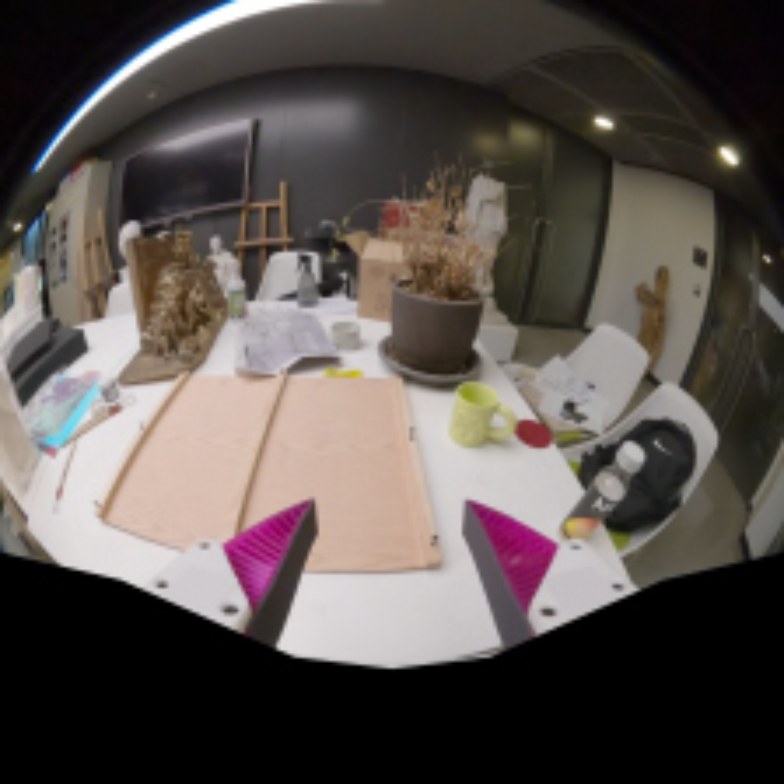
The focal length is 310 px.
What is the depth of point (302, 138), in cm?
177.7
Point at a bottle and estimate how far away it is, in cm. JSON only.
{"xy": [607, 488], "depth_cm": 30.9}
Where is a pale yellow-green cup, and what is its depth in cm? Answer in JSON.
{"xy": [474, 407], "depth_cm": 50.4}
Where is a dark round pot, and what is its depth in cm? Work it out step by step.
Position in the image: (428, 337)
Edge pixels: (393, 325), (473, 339)
Span in the image = √((473 - 393)² + (339 - 325)²) = 81 px
True span ≈ 18.7 cm
Depth = focal length × true span / span in the image = 310 × 18.7 / 81 = 71.6 cm
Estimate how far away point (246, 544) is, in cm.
9.9
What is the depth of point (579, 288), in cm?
324.3
